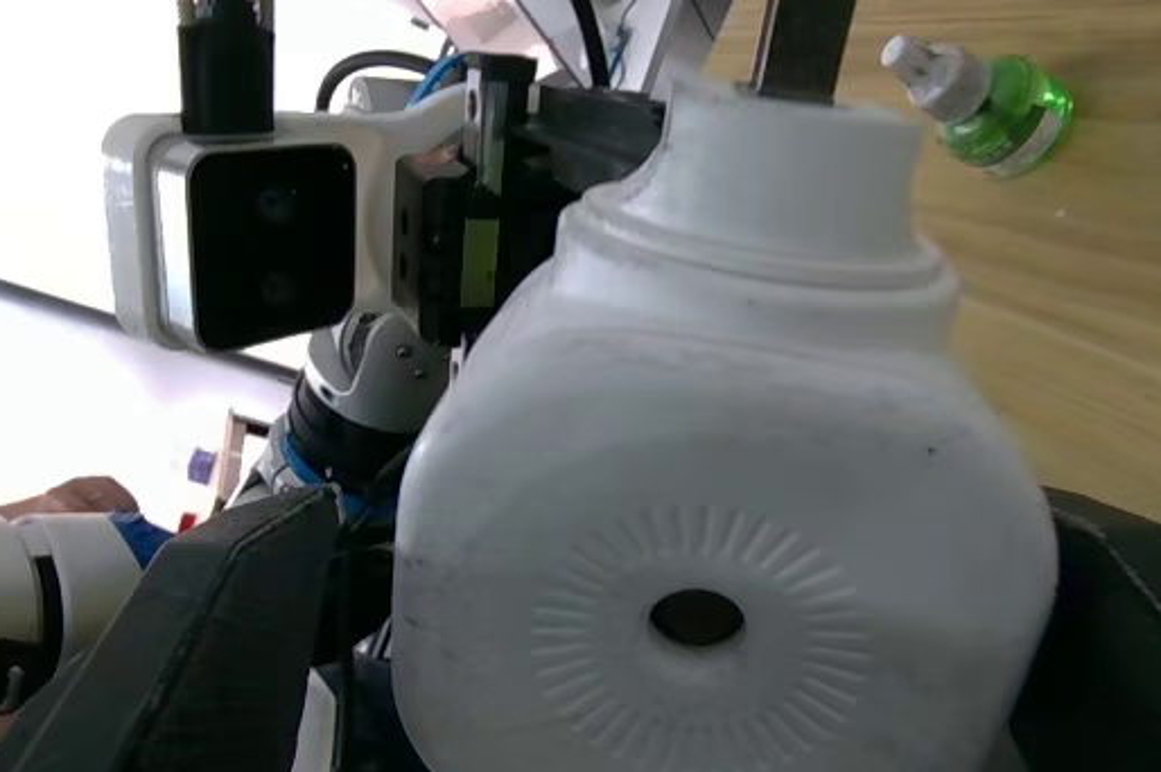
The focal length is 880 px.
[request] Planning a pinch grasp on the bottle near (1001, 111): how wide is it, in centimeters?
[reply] Around 3.9 cm across.
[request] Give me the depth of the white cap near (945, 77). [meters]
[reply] I'd say 0.338 m.
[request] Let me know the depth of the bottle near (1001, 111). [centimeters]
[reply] The camera is 34.4 cm from the bottle near (1001, 111).
